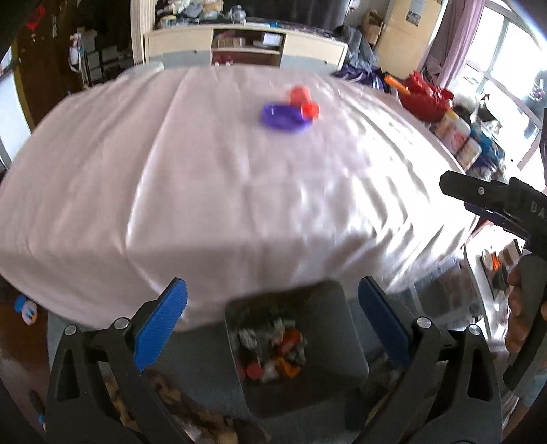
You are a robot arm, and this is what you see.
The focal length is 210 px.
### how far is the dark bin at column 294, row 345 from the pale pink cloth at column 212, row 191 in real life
0.414 m

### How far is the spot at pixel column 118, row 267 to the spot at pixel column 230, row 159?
0.166 m

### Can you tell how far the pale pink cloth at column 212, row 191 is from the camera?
0.196 m

